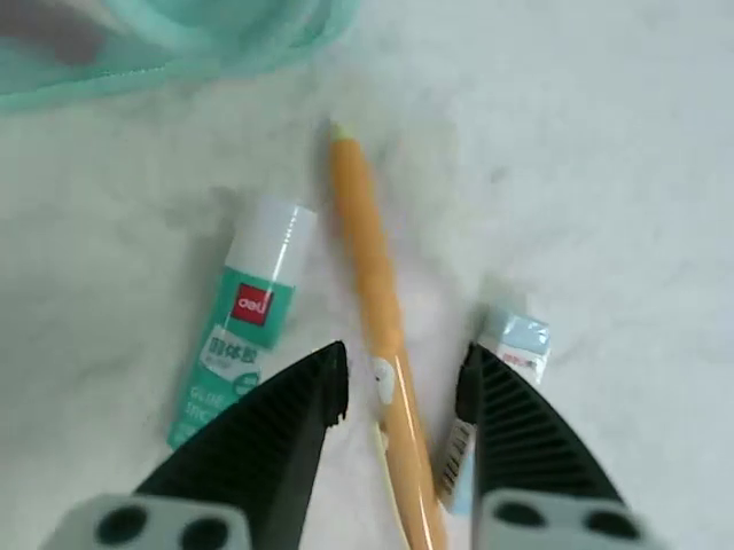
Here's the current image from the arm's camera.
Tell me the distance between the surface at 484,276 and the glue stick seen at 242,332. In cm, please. Roughly 7.8 centimeters.
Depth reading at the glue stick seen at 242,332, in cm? Roughly 13.5 centimeters.
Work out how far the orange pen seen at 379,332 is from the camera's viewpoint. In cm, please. Roughly 15.3 centimeters.
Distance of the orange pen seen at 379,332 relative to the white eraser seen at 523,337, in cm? Roughly 4.5 centimeters.
